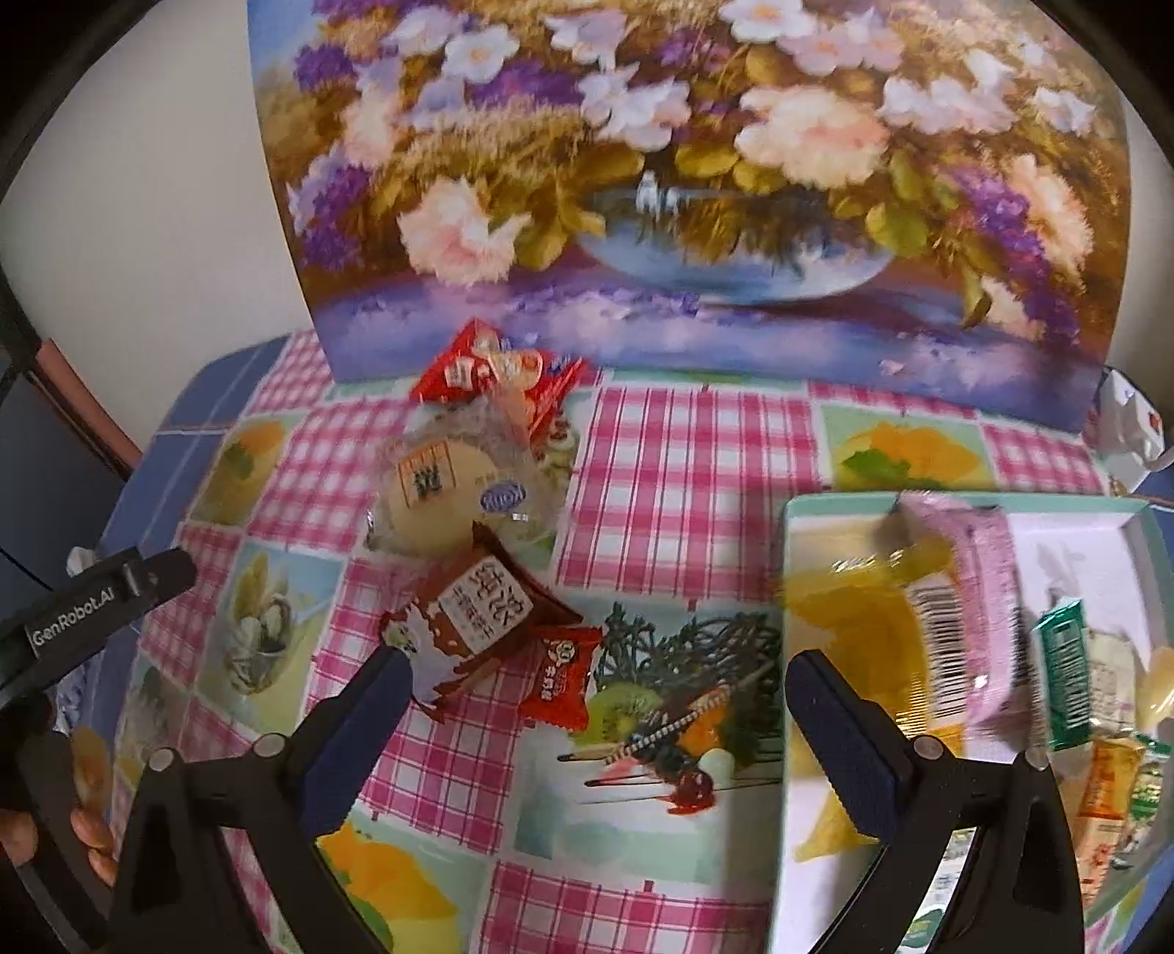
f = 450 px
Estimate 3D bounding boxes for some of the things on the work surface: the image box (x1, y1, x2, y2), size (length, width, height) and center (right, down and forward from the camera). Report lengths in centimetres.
- red snack package: [519, 627, 603, 732], [4.0, 2.6, 1.7], [-1.1, 7.8, 16.4] cm

